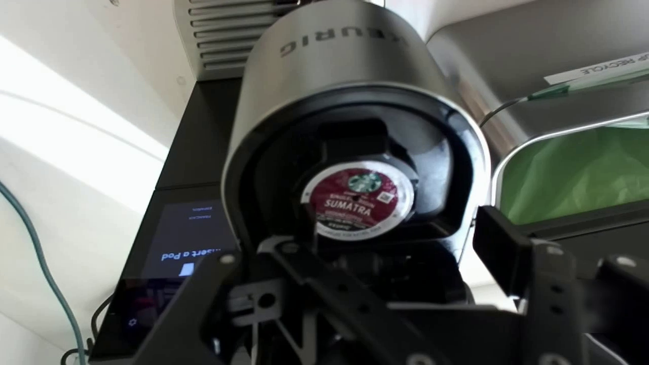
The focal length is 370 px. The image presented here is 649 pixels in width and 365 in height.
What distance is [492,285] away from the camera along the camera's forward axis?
81.6 centimetres

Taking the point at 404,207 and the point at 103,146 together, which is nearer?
the point at 404,207

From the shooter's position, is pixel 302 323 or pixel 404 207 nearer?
pixel 302 323

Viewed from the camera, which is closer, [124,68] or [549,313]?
[549,313]

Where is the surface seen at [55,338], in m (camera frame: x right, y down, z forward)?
(-0.614, 0.350, 0.840)

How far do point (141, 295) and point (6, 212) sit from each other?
50.9cm

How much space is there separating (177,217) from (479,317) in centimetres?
21.5

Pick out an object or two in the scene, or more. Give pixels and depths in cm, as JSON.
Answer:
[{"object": "green liner", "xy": [583, 173], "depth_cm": 34.2}, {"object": "metal bin", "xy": [506, 56], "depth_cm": 33.7}, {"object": "display", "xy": [187, 233], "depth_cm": 24.3}, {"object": "coffeemaker", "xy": [350, 66], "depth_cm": 13.9}, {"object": "coffee pod", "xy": [358, 200], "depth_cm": 17.0}]

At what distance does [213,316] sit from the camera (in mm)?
91

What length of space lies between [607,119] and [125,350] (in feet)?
1.065

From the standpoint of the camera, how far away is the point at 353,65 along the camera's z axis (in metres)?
0.139

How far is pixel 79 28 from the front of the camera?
38.7 centimetres

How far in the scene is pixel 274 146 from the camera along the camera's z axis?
15.1cm

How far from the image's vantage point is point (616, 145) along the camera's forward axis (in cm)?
34.8

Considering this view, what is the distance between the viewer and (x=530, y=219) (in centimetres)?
33.1

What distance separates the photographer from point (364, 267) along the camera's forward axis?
0.195m

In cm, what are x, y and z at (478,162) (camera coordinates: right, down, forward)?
(6.5, -0.9, 15.9)

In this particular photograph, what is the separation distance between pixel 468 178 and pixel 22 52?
47.5 centimetres
